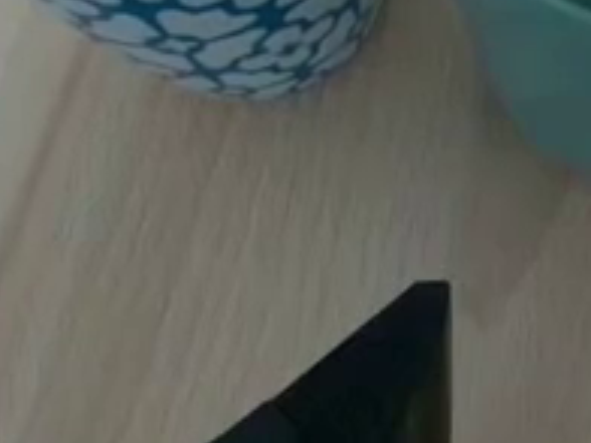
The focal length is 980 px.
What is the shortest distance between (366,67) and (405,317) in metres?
0.193

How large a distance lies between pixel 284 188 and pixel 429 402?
195mm

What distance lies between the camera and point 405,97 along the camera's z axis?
0.904 feet

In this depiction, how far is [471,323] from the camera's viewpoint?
0.835 ft

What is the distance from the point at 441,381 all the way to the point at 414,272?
0.569ft

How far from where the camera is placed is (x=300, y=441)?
71 mm

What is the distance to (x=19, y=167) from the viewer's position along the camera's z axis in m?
0.299

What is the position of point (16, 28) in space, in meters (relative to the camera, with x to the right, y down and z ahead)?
(-0.081, -0.058, 0.311)

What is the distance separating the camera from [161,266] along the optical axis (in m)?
0.281

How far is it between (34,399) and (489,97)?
14.6 cm

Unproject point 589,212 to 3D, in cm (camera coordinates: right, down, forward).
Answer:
(7.9, -0.2, 25.5)

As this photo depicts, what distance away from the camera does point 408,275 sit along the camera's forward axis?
0.863ft

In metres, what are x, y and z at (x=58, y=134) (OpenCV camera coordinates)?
(-0.066, -0.026, 0.299)

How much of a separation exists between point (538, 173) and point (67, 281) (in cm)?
13.2

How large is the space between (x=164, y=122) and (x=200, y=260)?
0.043 m

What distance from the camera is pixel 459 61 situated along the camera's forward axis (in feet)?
0.899

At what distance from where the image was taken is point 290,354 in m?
0.266

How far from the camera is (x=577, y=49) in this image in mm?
134
